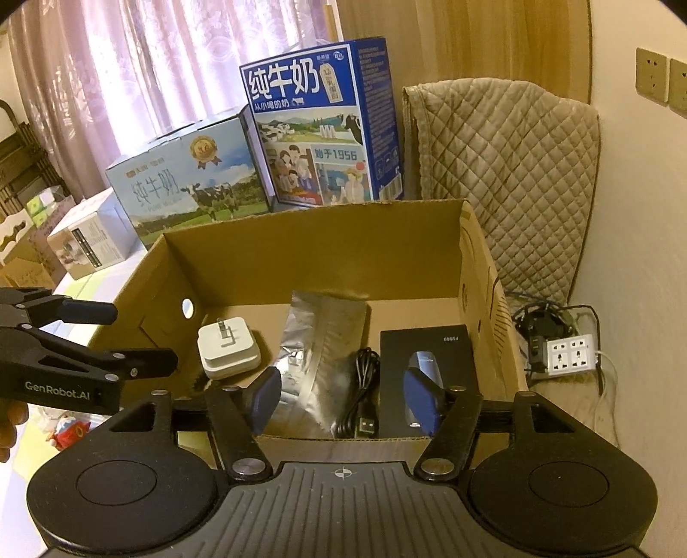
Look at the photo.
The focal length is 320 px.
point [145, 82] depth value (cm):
100.3
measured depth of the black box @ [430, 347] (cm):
26.2
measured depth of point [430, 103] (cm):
43.0
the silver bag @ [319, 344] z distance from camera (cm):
28.3
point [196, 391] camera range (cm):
32.0
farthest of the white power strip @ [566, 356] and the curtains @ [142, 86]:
curtains
